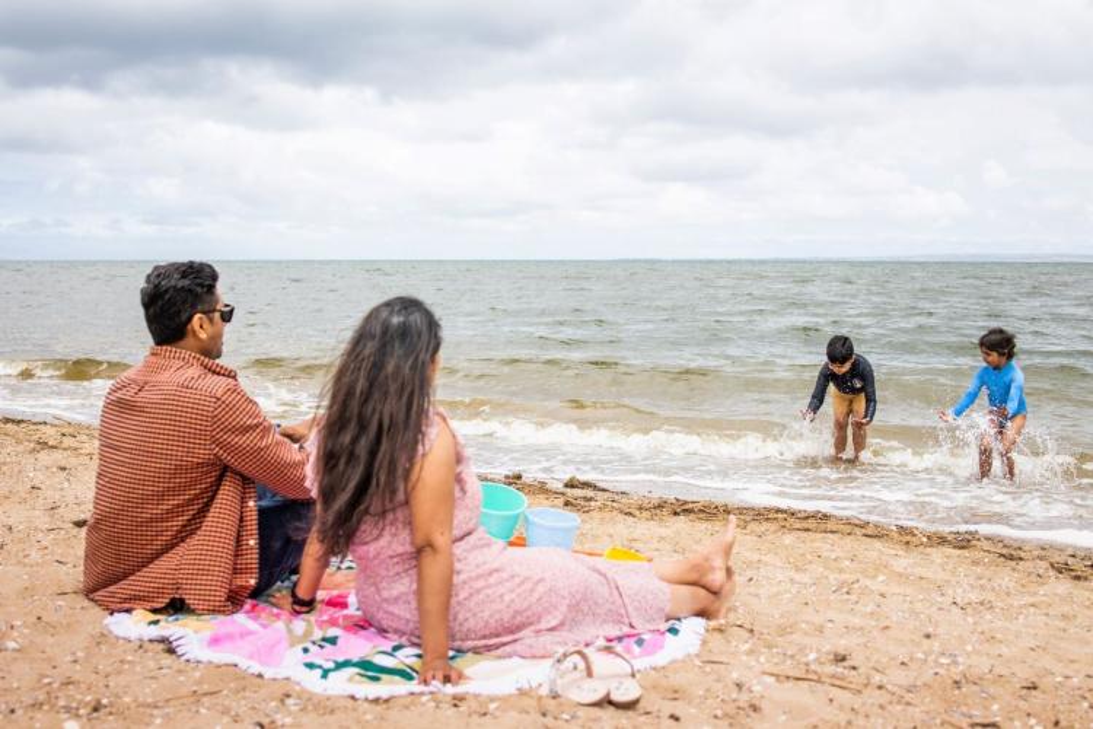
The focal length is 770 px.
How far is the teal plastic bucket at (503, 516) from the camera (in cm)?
464.3
